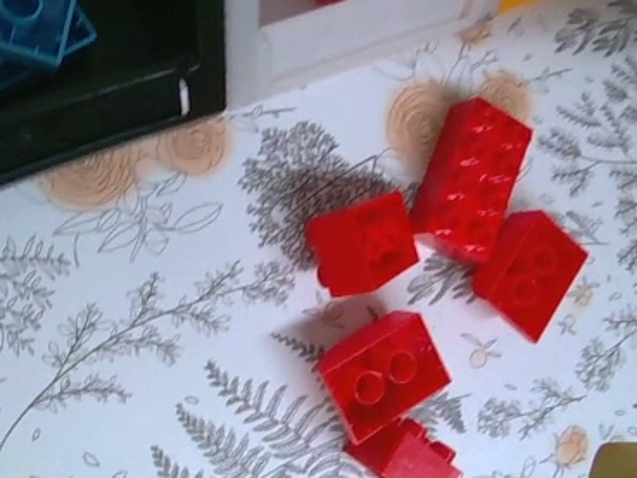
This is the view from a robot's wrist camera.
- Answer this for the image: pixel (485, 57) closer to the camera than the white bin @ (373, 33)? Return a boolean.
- false
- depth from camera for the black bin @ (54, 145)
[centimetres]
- roughly 20.4 centimetres
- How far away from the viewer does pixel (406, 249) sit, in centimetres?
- roughly 28.3 centimetres
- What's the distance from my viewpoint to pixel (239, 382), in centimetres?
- roughly 26.4 centimetres
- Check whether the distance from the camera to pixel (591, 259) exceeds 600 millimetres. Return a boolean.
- false
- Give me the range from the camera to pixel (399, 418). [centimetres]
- roughly 28.5 centimetres
